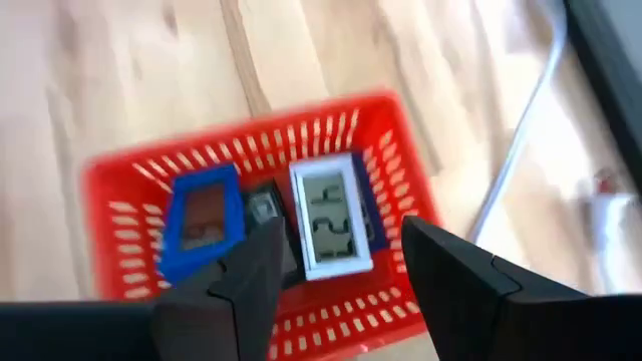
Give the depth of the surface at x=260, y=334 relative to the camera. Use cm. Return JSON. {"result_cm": 7.6}
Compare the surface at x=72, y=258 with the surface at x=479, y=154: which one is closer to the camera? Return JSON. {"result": "surface at x=72, y=258"}
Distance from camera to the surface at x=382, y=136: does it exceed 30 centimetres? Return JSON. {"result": false}
